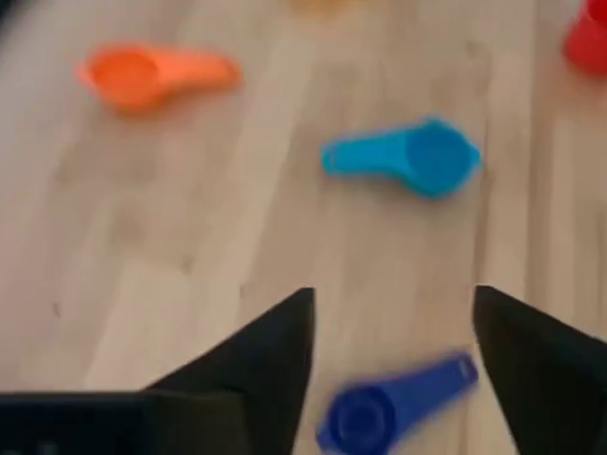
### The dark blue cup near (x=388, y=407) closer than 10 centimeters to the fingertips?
No.

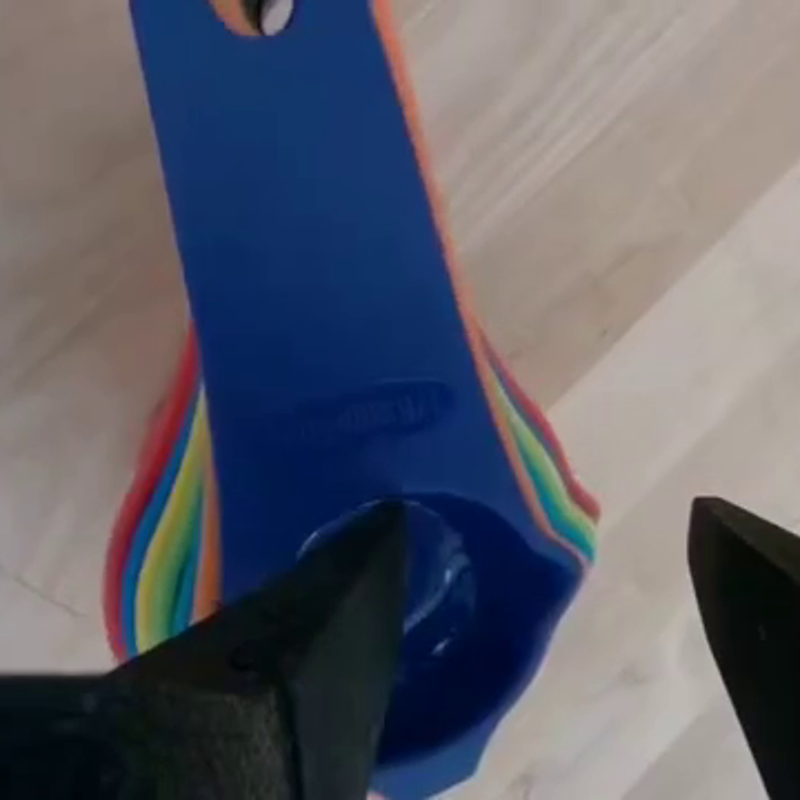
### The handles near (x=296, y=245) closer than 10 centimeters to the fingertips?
Yes.

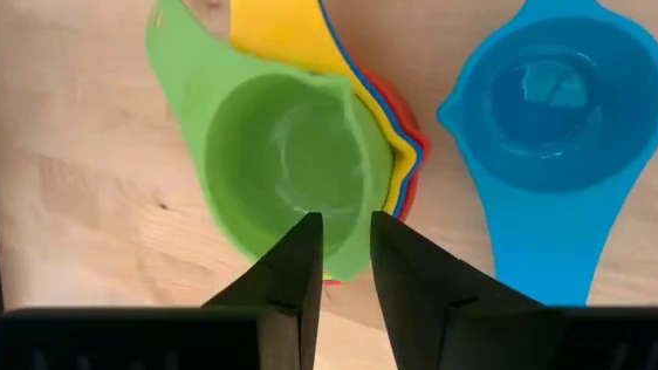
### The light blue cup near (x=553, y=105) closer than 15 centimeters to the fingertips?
Yes.

